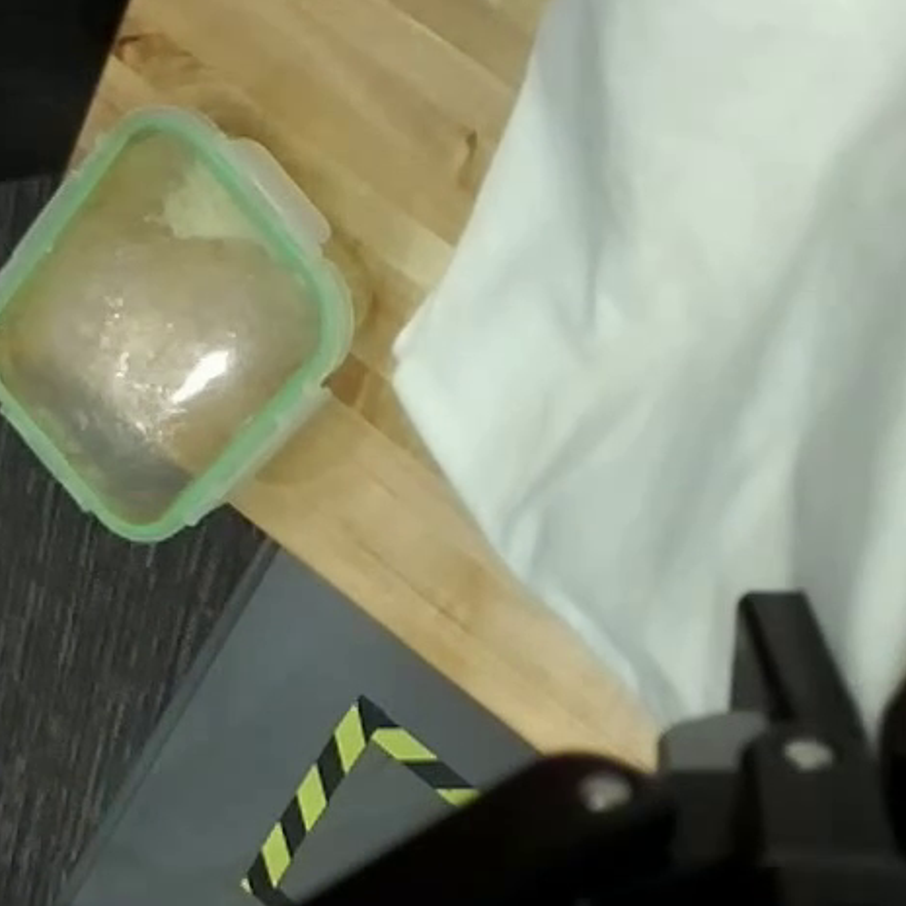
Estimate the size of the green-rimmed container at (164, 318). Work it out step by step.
Actual size ~ 16.1 cm
Edge pixels: (46, 206), (287, 436)
Size in the image = sqrt((287 - 46)**2 + (436 - 206)**2) = 333 px
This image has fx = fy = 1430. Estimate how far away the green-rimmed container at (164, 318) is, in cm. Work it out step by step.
Distance = focal length * actual size / size in the image = 1430 * 16.1 / 333 = 69.1 cm
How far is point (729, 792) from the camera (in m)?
0.126
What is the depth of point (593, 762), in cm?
12.1
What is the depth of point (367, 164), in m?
0.689
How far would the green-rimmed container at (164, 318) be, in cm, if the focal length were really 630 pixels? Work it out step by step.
Distance = focal length * actual size / size in the image = 630 * 16.1 / 333 = 30.5 cm
